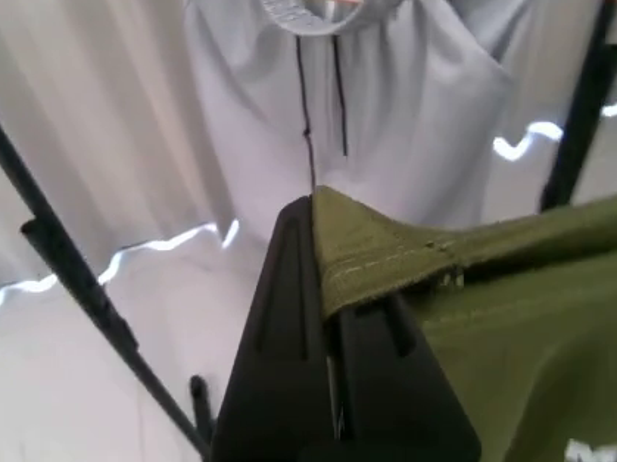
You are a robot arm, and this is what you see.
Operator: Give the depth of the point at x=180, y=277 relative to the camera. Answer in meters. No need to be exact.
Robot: The camera is separated from the point at x=180, y=277 by 1.38 m.
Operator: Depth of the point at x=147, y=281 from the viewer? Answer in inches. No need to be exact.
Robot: The point at x=147, y=281 sits 55 in from the camera.
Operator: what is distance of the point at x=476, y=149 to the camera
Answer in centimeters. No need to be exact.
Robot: The point at x=476, y=149 sits 41 cm from the camera.
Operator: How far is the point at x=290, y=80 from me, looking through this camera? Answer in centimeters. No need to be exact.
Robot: The point at x=290, y=80 lies at roughly 52 cm from the camera.
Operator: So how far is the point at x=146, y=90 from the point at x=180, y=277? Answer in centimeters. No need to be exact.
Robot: The distance from the point at x=146, y=90 to the point at x=180, y=277 is 54 cm.
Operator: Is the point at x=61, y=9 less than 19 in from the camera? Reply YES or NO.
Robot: NO
